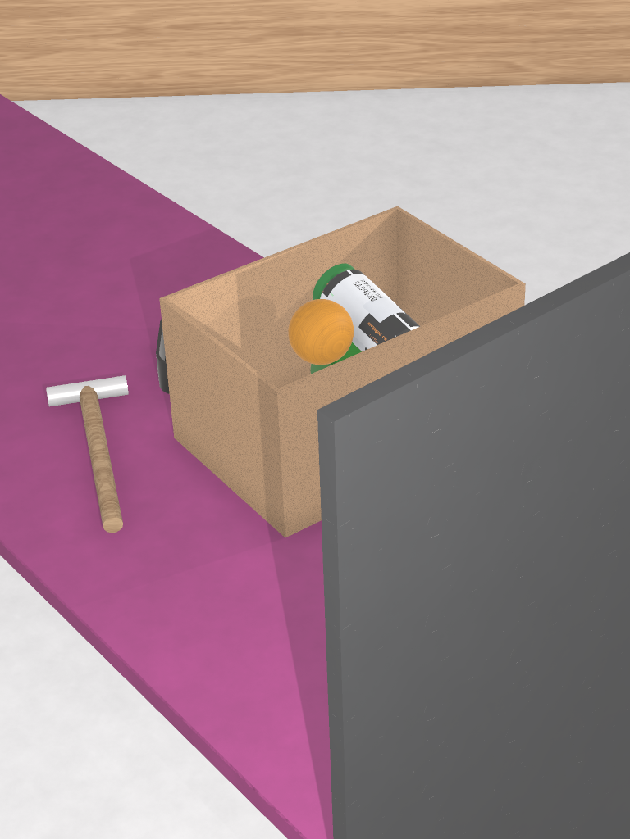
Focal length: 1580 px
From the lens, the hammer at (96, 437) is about 208 cm away.
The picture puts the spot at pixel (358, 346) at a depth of 201 cm.
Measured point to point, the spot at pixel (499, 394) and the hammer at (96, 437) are 89 cm apart.
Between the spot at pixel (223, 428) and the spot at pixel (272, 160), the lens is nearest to the spot at pixel (223, 428).
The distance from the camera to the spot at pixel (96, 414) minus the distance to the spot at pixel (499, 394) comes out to 82 cm.
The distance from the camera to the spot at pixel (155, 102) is 481 cm.
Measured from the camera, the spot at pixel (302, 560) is 191 cm away.
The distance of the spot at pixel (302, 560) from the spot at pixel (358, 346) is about 29 cm.
